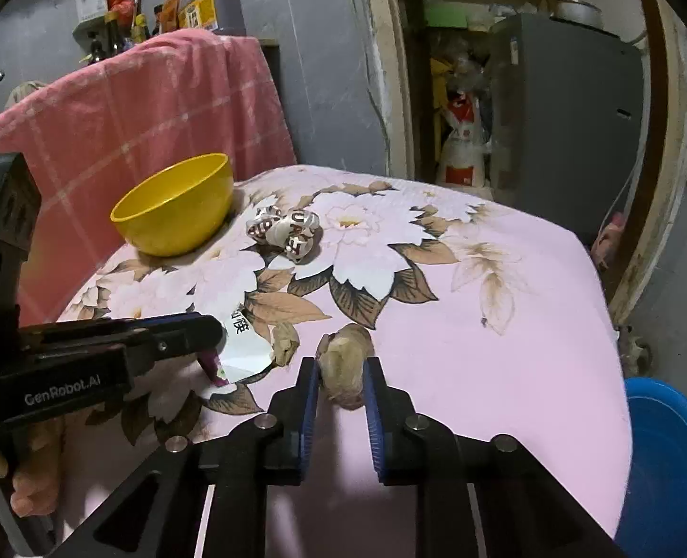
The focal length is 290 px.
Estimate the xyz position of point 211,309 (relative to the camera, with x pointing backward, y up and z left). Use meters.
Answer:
(-0.192, -0.021, 0.094)

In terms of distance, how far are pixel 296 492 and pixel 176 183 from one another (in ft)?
1.118

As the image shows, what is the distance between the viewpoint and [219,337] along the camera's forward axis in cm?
15.1

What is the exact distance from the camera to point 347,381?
118 millimetres

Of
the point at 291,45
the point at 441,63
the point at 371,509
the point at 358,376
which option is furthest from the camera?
the point at 441,63

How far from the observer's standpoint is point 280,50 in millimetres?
478

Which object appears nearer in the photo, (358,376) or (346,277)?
(358,376)

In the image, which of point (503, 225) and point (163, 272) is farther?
point (163, 272)

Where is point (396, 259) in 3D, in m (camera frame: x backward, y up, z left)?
(-0.172, 0.012, -0.032)

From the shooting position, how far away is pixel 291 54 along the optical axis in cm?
48.1

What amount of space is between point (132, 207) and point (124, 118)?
118 mm

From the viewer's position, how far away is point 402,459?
0.064m

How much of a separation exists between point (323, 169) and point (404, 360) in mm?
243

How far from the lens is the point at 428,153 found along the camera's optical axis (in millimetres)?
1304

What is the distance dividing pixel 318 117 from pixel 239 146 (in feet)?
0.732

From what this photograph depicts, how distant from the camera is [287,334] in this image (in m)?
0.163

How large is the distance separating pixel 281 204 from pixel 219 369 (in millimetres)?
148

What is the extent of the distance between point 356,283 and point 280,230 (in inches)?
2.47

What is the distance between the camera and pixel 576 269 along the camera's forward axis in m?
0.158

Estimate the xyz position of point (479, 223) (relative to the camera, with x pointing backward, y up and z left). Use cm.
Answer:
(-19.1, 4.0, -9.7)

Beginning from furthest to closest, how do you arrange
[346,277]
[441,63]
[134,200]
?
1. [441,63]
2. [134,200]
3. [346,277]

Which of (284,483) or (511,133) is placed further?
(511,133)

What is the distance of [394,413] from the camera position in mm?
81
